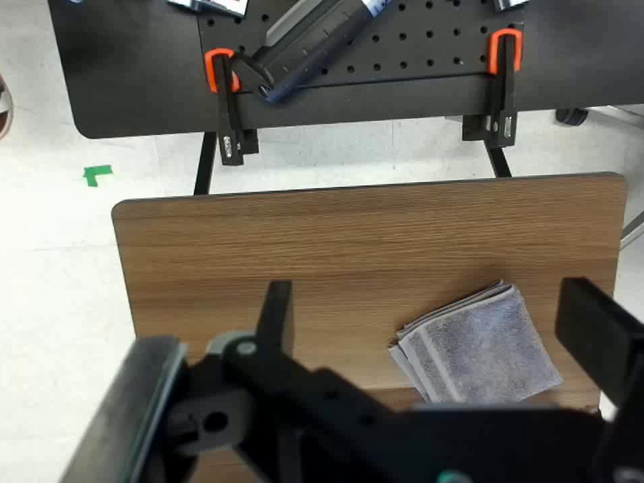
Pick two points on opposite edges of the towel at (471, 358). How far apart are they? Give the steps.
Actual size ≈ 17.9 cm
Edge pixels: (413, 385), (535, 330)
Size in pixels = √((535 − 413)² + (385 − 330)²) = 134 px
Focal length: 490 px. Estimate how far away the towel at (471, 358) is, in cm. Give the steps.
Depth = focal length × actual size ÷ size in pixels = 490 × 17.9 ÷ 134 = 65.5 cm
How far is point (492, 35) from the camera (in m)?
0.487
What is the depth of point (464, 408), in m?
0.099
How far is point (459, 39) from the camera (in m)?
0.488
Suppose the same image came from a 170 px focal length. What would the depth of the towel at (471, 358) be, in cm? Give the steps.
Depth = focal length × actual size ÷ size in pixels = 170 × 17.9 ÷ 134 = 22.7 cm
